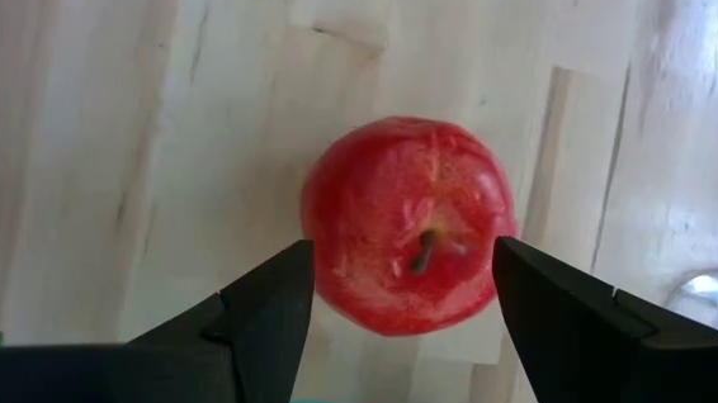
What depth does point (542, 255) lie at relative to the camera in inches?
3.66

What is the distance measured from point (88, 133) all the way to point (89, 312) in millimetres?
75

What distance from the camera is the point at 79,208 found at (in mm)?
176

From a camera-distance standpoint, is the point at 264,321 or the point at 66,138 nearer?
the point at 264,321

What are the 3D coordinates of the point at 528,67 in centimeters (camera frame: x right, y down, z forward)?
(8.5, -6.7, 20.2)

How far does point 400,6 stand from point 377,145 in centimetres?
9.8

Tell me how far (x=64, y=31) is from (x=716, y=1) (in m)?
0.325

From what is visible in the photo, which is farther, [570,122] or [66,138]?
[570,122]

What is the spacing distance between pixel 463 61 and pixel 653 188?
0.421 feet

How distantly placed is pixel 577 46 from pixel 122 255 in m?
0.239

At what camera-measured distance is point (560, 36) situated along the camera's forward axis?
0.204 meters

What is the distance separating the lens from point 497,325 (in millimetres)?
210

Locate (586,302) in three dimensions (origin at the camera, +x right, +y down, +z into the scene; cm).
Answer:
(3.9, 1.7, 6.9)

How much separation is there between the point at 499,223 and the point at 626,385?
0.251 ft

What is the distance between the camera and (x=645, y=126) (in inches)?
8.46

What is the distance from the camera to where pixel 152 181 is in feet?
0.589

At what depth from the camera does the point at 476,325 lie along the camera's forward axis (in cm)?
20.8

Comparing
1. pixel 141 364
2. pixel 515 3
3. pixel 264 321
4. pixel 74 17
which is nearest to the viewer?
pixel 141 364

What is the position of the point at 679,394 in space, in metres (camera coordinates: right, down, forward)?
(0.040, 0.024, 0.050)

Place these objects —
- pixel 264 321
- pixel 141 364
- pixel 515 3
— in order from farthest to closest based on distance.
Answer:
1. pixel 515 3
2. pixel 264 321
3. pixel 141 364

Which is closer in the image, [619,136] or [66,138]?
[66,138]

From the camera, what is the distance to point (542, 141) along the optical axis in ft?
0.677

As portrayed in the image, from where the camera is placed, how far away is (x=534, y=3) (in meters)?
0.200
